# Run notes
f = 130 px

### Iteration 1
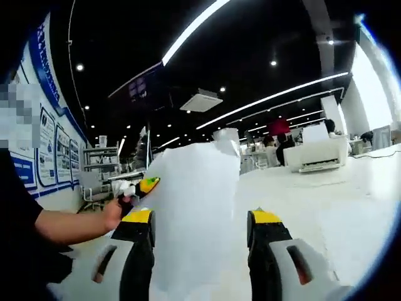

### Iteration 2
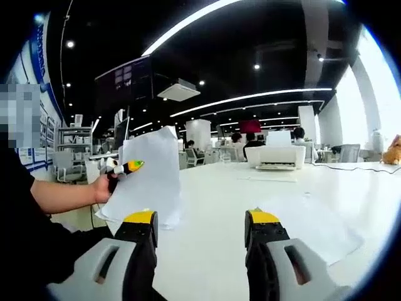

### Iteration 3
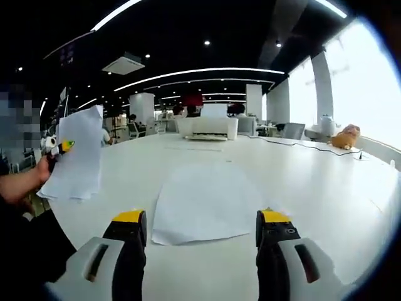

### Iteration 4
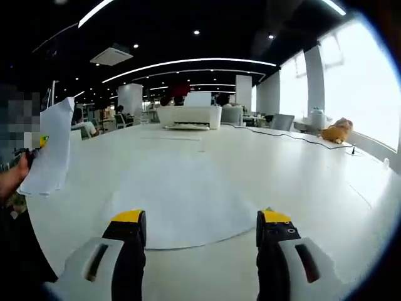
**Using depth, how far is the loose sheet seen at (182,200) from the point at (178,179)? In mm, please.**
approx. 61 millimeters

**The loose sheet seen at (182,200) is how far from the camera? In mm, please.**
approx. 179 millimeters

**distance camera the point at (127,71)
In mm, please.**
approx. 3676 millimeters

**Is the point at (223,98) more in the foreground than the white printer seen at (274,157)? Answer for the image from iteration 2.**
nope

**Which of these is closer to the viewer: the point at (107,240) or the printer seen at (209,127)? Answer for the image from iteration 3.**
the point at (107,240)

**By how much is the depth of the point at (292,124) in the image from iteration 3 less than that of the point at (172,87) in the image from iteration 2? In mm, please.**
1703 millimeters

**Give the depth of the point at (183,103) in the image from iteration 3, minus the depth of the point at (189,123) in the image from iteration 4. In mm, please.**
2256 millimeters

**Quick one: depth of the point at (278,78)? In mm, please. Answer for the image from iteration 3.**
approx. 3855 millimeters

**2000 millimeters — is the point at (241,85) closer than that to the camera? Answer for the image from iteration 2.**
nope

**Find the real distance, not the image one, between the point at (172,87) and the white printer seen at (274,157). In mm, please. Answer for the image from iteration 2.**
approx. 3054 millimeters

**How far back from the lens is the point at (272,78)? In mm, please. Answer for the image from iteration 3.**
approx. 4055 millimeters

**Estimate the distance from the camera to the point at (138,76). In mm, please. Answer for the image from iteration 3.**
approx. 3865 millimeters

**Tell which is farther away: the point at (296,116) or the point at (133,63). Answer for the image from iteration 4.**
the point at (133,63)

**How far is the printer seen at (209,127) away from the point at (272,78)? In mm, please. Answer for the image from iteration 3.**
approx. 5018 millimeters

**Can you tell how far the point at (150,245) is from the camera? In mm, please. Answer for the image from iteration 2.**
approx. 67 millimeters

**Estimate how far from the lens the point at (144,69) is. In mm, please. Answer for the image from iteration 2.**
approx. 727 millimeters

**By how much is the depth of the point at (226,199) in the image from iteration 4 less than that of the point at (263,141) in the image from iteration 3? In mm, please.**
629 millimeters

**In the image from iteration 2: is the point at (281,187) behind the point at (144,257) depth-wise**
yep

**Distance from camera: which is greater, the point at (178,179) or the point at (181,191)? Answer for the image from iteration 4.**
the point at (178,179)

